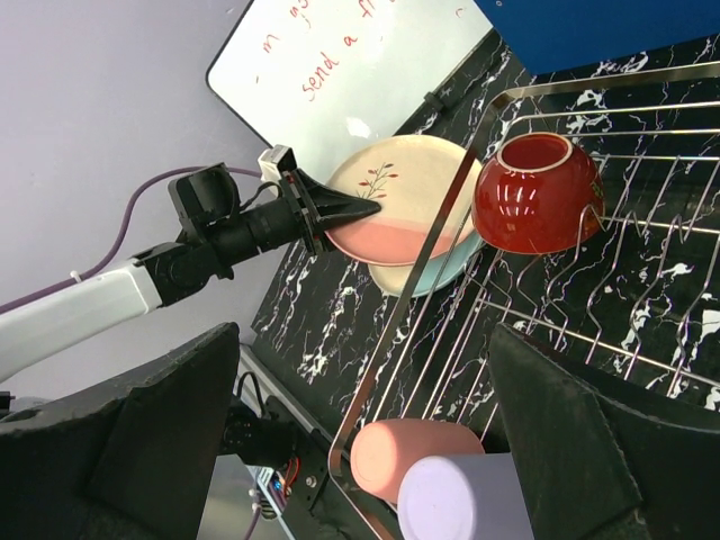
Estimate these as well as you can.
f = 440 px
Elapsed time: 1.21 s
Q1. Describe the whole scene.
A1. A robot arm with a black gripper reaches toward a cream and pink plate with a plant design, beside a metal dish rack on a black marbled surface. A shiny red bowl sits upside down on the rack, and orange and lavender cups lie near the bottom. A whiteboard with red handwriting and part of a blue object are at the top.

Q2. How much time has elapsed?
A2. The elapsed time is 1.21 s.

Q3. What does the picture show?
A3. A robot arm is at a plate beside a wire dish rack holding a red bowl and cups, seen from a wrist or gripper camera.

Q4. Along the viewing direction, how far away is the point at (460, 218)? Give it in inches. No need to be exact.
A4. ~20 in

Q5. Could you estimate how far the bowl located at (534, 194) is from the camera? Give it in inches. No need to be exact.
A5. ~14 in

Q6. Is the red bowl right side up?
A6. No, it's upside down.

